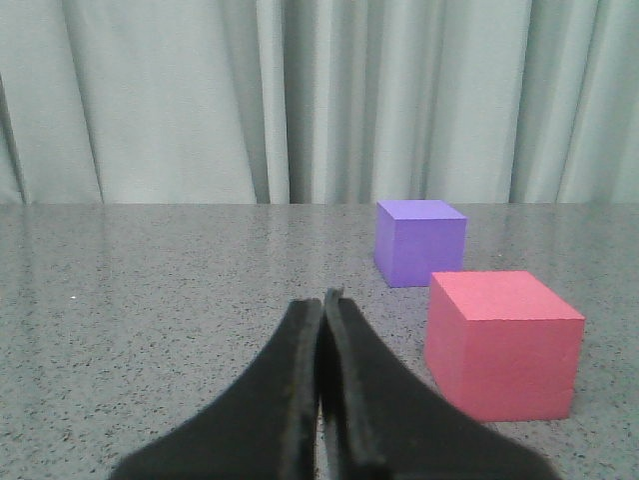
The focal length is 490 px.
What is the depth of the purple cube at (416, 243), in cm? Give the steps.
Actual size ≈ 7.7 cm
Endpoints: (375, 243), (463, 243)
Size in the image = 463 − 375 = 88 px
Distance = focal length × actual size ÷ size in the image = 490 × 7.7 ÷ 88 = 42.9 cm
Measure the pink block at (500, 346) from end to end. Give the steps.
Actual size ≈ 8.3 cm
Endpoints: (424, 346), (579, 346)
Size in the image = 579 − 424 = 155 px
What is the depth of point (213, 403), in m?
0.072
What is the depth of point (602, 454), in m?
0.229
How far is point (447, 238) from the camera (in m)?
0.399
